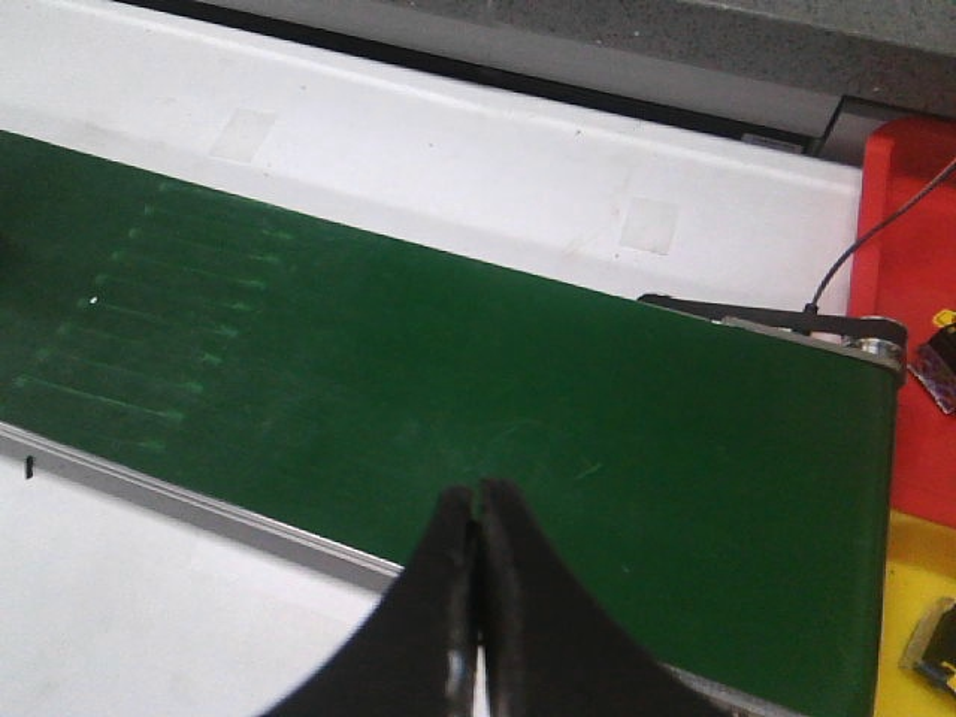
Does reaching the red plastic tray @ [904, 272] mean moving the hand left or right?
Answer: Confirmed: right.
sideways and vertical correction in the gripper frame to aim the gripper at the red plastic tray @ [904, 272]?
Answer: Move the gripper 0.239 m right and 0.040 m down.
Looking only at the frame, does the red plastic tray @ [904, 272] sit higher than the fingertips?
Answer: Yes.
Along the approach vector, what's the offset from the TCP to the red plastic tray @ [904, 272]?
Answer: Roughly 0.312 m.
